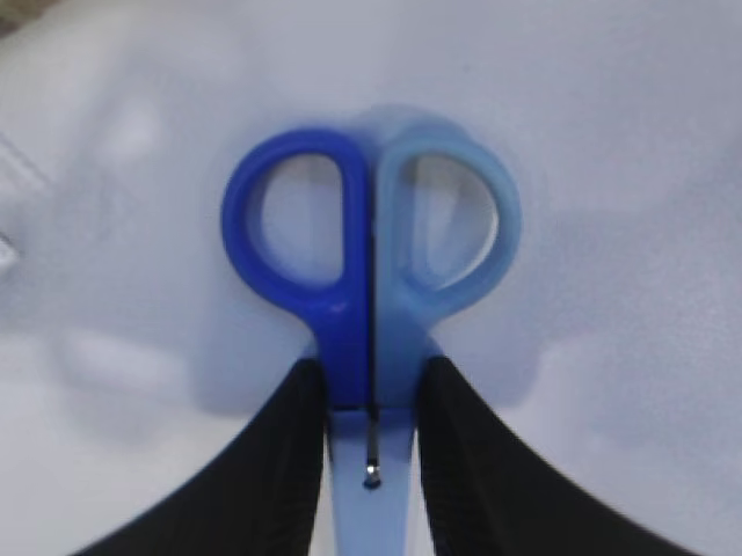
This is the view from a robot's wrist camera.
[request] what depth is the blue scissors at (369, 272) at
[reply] Approx. 4.1 inches
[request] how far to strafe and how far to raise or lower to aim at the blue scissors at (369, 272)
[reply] Right 0.0 inches, up 1.1 inches
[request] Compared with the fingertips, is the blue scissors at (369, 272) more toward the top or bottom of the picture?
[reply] Top
